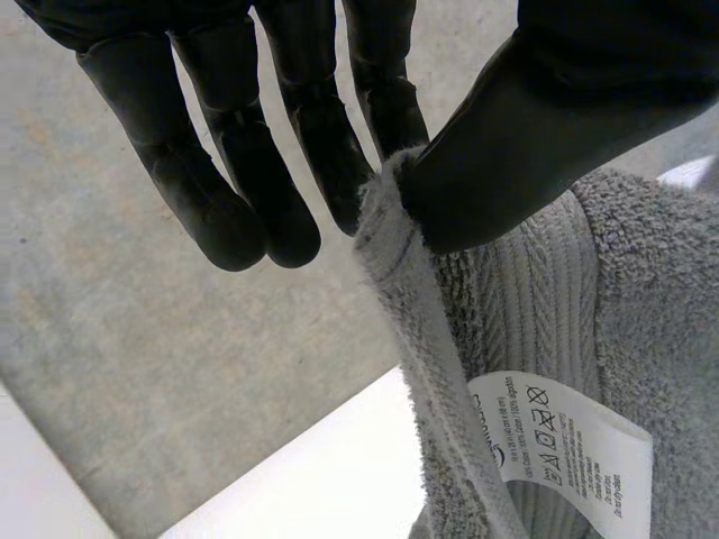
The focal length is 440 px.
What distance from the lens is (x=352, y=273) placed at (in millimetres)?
739

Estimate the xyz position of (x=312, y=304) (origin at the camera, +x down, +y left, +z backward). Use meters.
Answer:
(0.052, 0.078, -0.720)

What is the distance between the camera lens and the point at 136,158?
654mm

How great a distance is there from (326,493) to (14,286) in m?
0.52

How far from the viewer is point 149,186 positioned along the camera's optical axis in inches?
25.93

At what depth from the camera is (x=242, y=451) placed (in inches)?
27.01

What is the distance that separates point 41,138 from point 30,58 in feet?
0.37

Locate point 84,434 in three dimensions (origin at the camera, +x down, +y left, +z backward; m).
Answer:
(0.233, 0.399, -0.632)

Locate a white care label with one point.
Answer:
(561, 434)

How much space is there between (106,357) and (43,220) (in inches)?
8.47

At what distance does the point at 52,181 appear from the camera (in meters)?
0.63

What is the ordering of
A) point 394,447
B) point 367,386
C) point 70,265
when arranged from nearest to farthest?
point 394,447 < point 70,265 < point 367,386

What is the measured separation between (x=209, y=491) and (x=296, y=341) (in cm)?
26.1

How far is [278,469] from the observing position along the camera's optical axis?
0.63 meters

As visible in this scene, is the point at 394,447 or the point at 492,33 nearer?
the point at 394,447

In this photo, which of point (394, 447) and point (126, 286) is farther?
point (126, 286)

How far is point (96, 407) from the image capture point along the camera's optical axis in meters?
0.64

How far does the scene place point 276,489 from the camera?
58.5 cm
